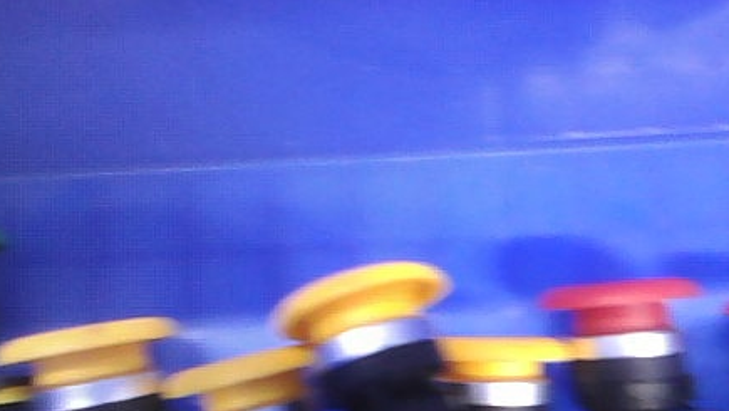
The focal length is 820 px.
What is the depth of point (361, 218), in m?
0.220
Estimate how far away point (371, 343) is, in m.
0.169
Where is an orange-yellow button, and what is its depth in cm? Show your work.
Location: (84, 353)
Edge pixels: (80, 325), (90, 382)
Size in pixels = sqrt((90 - 80)**2 + (382 - 325)**2) = 58 px
Actual size ~ 1.2 cm
Depth = focal length * actual size / size in pixels = 820 * 1.2 / 58 = 17.0 cm
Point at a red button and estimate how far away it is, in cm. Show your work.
Location: (609, 309)
Edge pixels: (618, 283), (623, 333)
Size in pixels = sqrt((623 - 618)**2 + (333 - 283)**2) = 50 px
Actual size ~ 1.2 cm
Depth = focal length * actual size / size in pixels = 820 * 1.2 / 50 = 19.7 cm
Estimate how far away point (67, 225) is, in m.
0.210
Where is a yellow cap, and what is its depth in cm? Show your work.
Location: (371, 294)
Edge pixels: (351, 271), (367, 324)
Size in pixels = sqrt((367 - 351)**2 + (324 - 271)**2) = 55 px
Actual size ~ 1.1 cm
Depth = focal length * actual size / size in pixels = 820 * 1.1 / 55 = 16.4 cm
